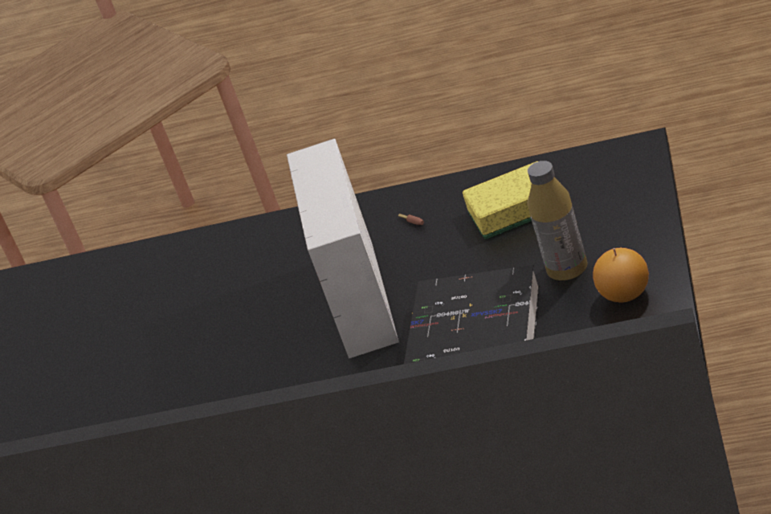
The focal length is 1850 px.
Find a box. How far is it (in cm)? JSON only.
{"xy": [341, 249], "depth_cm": 214.5}
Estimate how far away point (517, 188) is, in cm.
235.7
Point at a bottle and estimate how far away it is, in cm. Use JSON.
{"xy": [555, 224], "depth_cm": 219.1}
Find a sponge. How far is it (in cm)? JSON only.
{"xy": [499, 202], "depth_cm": 234.2}
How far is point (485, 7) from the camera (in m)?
4.136
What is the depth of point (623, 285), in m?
2.140
